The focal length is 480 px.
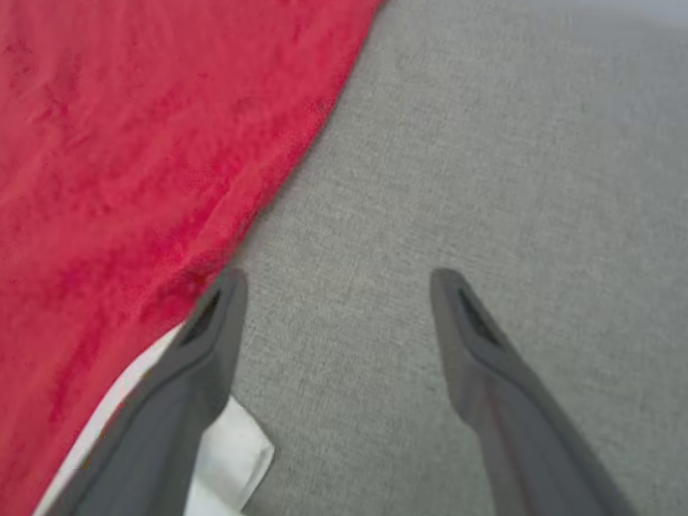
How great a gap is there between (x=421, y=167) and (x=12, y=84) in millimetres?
227

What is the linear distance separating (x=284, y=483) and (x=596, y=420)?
0.412ft

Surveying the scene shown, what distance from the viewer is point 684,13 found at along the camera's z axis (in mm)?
425

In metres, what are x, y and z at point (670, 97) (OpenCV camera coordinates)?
(0.185, -0.091, 0.265)

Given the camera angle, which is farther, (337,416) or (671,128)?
(671,128)

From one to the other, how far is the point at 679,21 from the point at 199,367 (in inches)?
21.42

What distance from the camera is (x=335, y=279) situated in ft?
0.68

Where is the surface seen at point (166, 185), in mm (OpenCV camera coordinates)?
(-85, -35, 223)

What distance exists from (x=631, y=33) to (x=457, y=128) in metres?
0.15

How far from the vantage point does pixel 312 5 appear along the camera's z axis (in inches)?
11.21

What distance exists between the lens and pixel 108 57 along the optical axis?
0.848 feet

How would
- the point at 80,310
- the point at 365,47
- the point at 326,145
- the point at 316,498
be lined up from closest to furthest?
the point at 316,498 < the point at 80,310 < the point at 326,145 < the point at 365,47

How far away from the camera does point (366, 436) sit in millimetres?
183

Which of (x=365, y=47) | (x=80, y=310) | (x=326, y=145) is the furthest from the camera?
(x=365, y=47)

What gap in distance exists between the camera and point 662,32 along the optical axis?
302 millimetres

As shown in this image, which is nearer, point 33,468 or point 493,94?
point 33,468

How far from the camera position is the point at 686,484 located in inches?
7.07

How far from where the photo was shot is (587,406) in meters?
0.19

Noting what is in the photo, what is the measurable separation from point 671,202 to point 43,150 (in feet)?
1.03

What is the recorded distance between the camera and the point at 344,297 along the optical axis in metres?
0.20

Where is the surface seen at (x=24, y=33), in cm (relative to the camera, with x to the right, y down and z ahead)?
(-18.9, -13.3, 26.7)

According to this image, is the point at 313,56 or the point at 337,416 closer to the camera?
the point at 337,416

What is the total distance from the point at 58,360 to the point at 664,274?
269 mm
